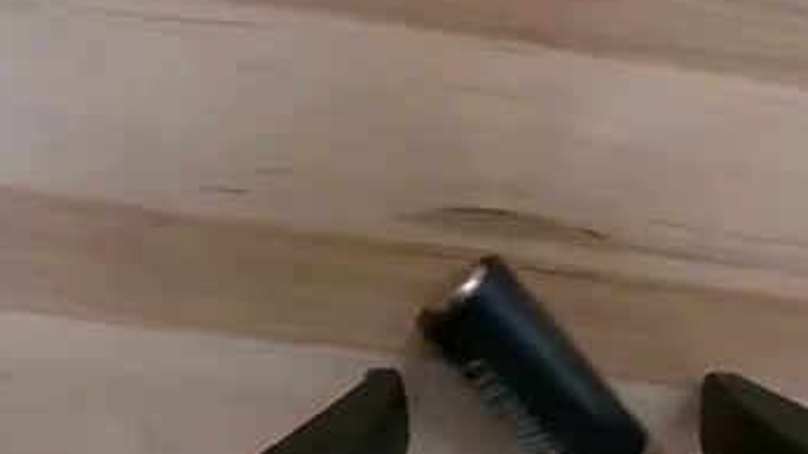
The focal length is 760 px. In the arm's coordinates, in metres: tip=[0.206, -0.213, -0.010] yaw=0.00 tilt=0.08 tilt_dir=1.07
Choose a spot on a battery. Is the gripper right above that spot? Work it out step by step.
Battery: at (556, 415)
Spot straight below the gripper: (568, 405)
Error right in the image: about -0.003 m
Error up in the image: about 0.003 m
Image right, in the arm's axes = (cos(yaw), sin(yaw)) = (cos(0.00), sin(0.00)) = (1.000, 0.000)
Image up, in the arm's axes = (-sin(yaw), cos(yaw)) = (0.000, 1.000)
Move = error right * image right + error up * image up = -0.003 * (1.000, 0.000) + 0.003 * (0.000, 1.000) = (-0.003, 0.003) m
Target = tip + move = (0.206, -0.213) + (-0.003, 0.003) = (0.203, -0.210) m
Distance to move = sqrt((-0.003)^2 + 0.003^2) = 0.004 m
Lined up (within 0.02 m)? 0.004 < 0.02, so yes
